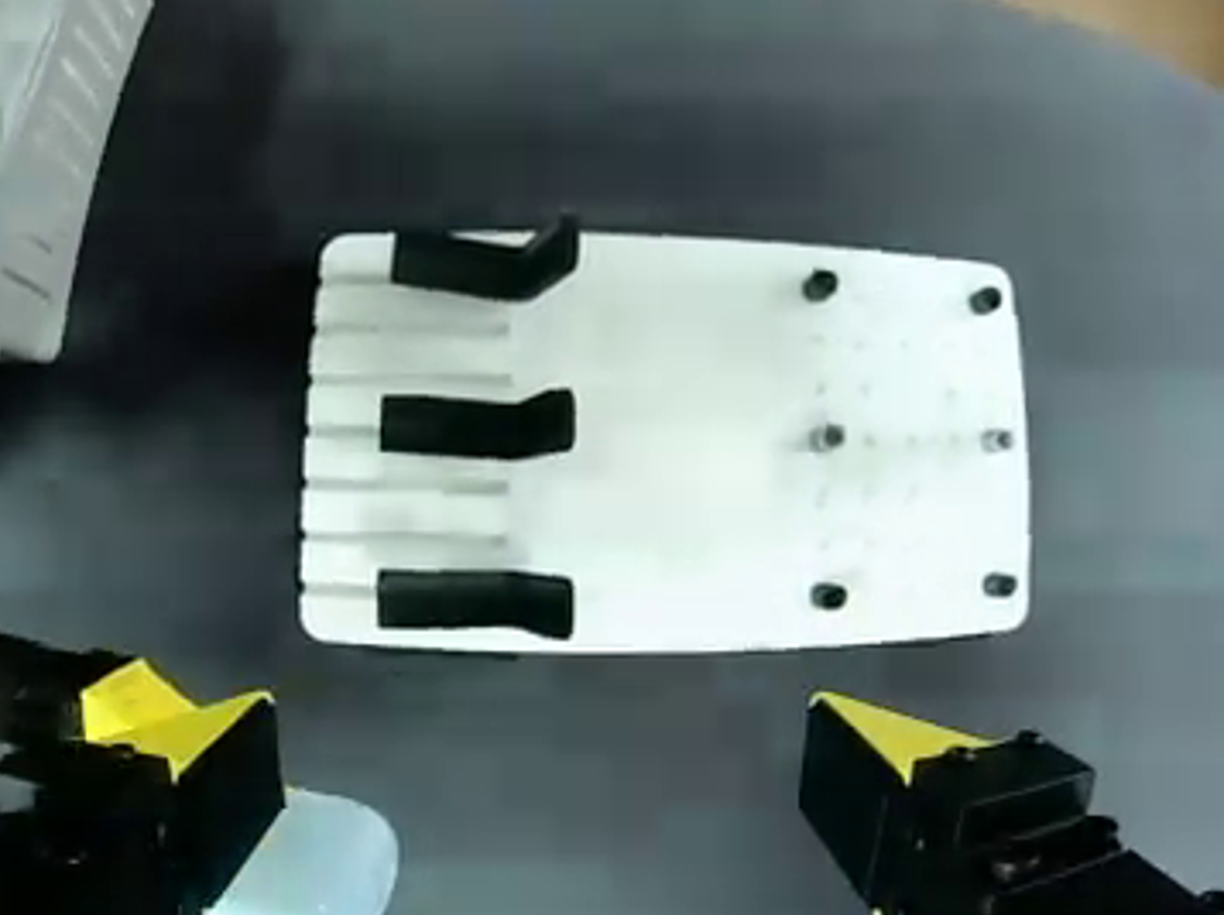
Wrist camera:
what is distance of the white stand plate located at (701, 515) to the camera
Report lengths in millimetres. 267mm
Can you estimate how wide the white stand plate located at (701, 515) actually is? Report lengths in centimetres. 16.0cm
